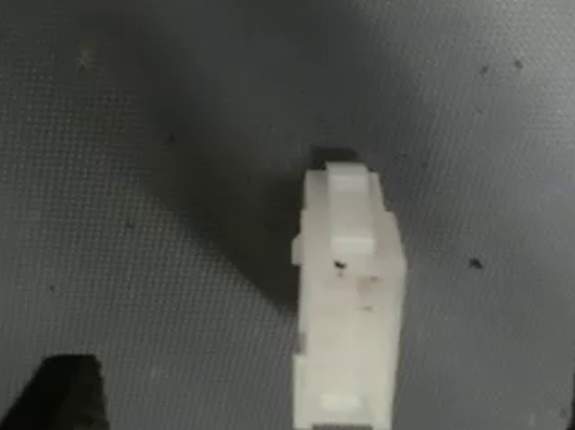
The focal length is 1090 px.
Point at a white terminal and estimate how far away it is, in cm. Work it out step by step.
Position in the image: (346, 250)
Edges: (349, 163), (349, 425)
Size in the image = 425 - 163 = 262 px
True size ≈ 3.3 cm
Depth = focal length * true size / size in the image = 1090 * 3.3 / 262 = 13.7 cm
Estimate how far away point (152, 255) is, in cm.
15.5
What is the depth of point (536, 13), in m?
0.140
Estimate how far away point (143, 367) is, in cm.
16.2
